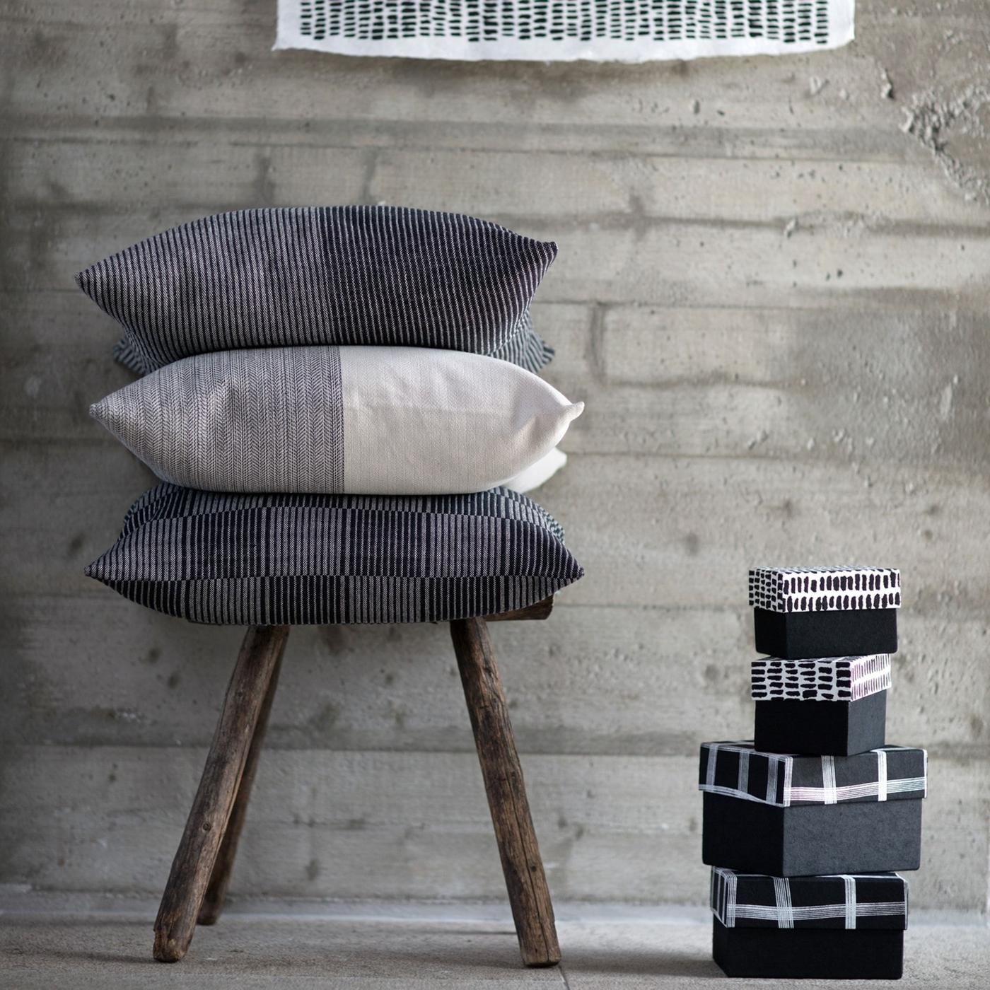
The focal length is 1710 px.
Quick question, how long is the dark striped cushion seen at 336,556? [m] Reply in plain English.
A ruler laid along the dark striped cushion seen at 336,556 would read about 0.44 meters.
Using depth, how far is the square gift box seen at 811,811 from the white striped box lid seen at 811,774? [m] Reply in plain English.
The actual distance between the square gift box seen at 811,811 and the white striped box lid seen at 811,774 is close to 0.03 meters.
Between the woven cushion cover seen at 339,421 and the dark striped cushion seen at 336,556, how far is it? [m] Reply in plain English.
The segment joining the dark striped cushion seen at 336,556 and the woven cushion cover seen at 339,421 has a length of 0.12 meters.
